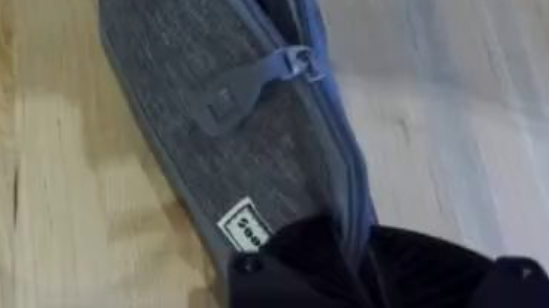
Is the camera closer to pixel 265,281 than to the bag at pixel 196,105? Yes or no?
yes
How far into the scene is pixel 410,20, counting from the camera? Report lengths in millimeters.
346 mm
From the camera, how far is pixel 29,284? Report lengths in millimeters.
247 mm
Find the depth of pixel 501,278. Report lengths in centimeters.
15.7 cm
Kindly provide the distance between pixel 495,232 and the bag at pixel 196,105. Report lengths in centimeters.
18.1 cm
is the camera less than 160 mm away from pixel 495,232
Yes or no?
no
